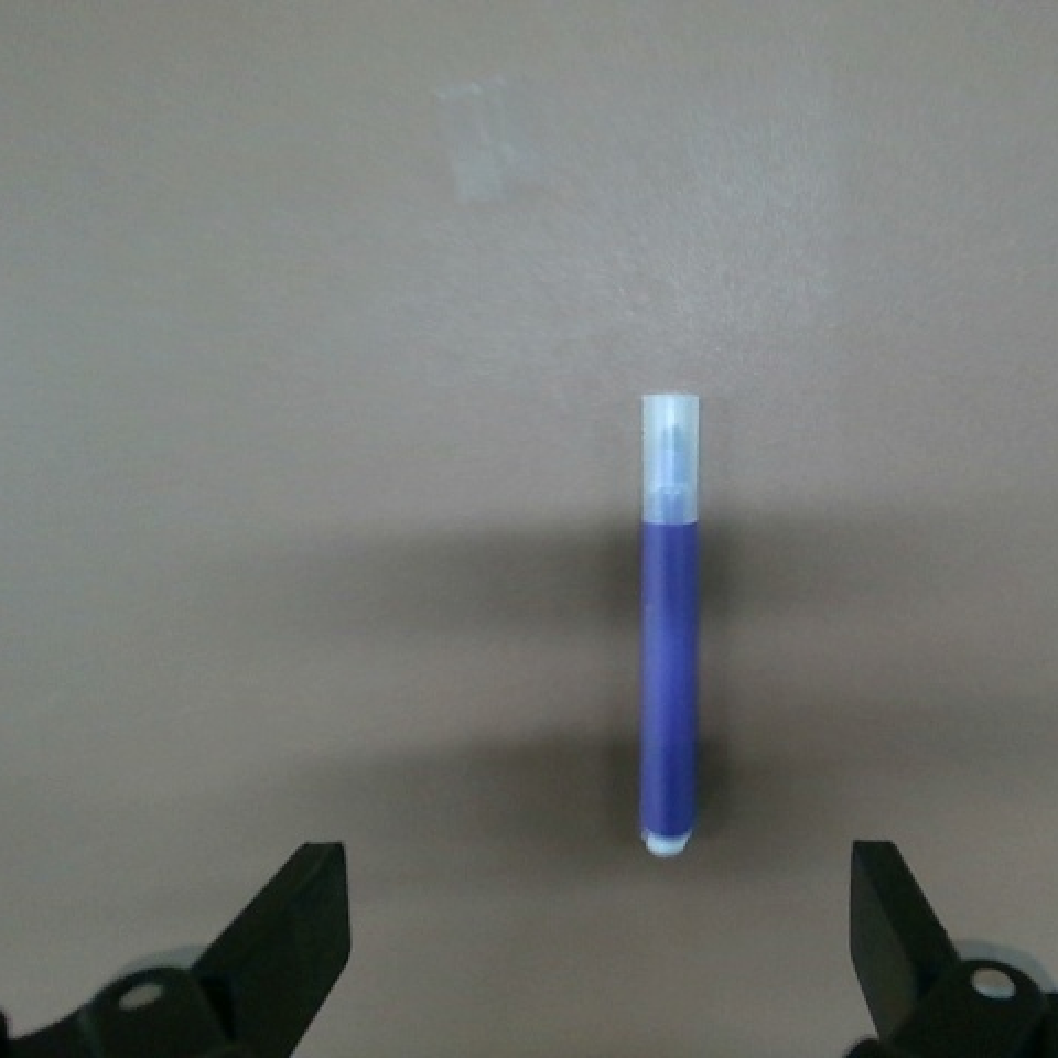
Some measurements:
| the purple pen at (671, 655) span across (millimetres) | 16 |
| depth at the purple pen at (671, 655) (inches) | 9.5 |
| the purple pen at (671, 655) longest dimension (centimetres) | 13.3 |
